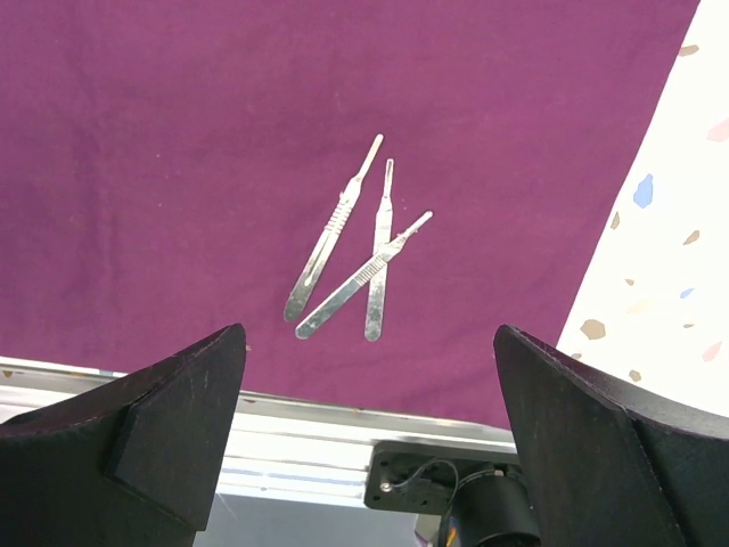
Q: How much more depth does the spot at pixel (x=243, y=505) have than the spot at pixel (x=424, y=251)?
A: 0.098 m
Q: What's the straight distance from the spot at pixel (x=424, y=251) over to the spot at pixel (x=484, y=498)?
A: 0.197 m
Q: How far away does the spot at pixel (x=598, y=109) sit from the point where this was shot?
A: 0.249 m
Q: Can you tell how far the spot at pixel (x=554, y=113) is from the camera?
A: 0.250 m
